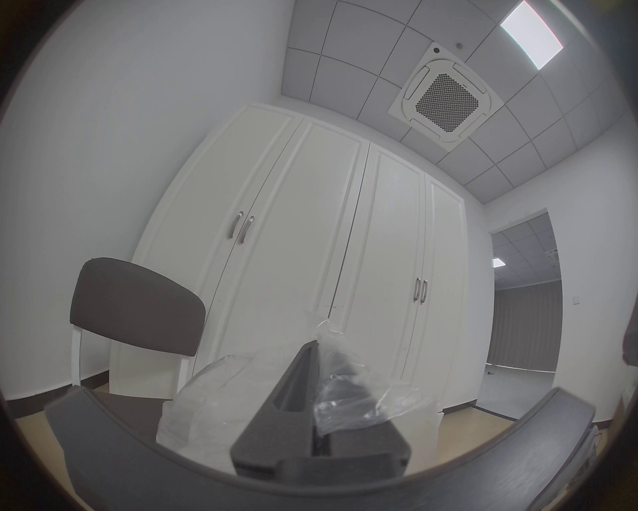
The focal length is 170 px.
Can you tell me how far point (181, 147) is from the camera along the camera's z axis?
59.2 centimetres

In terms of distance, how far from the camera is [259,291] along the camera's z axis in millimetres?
558

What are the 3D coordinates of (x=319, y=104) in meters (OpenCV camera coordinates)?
(0.006, -1.767, 1.601)

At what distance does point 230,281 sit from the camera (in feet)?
1.775

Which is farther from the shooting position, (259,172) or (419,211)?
(419,211)

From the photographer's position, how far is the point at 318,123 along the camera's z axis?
2.620 ft

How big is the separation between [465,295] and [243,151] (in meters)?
1.356

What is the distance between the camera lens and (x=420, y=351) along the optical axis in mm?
646

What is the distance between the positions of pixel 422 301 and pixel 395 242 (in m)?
0.297

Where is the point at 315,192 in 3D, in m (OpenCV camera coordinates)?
(-0.013, -0.265, 0.692)

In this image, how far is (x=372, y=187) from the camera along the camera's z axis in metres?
0.770

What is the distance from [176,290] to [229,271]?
0.183 m

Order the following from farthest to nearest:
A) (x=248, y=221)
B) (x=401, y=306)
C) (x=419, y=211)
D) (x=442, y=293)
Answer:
(x=419, y=211) → (x=442, y=293) → (x=401, y=306) → (x=248, y=221)

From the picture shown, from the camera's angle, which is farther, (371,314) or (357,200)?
(357,200)

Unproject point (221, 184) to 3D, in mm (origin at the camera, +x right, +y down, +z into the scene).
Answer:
(-393, -290, 606)

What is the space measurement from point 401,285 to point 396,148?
6.069ft

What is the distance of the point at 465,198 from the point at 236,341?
2978 mm

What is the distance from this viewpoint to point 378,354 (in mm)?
602

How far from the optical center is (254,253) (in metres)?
0.581

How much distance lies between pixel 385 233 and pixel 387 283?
0.219 metres

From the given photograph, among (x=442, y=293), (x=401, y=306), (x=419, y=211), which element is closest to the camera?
(x=401, y=306)

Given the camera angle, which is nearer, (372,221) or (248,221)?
(248,221)

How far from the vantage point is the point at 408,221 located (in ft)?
2.548
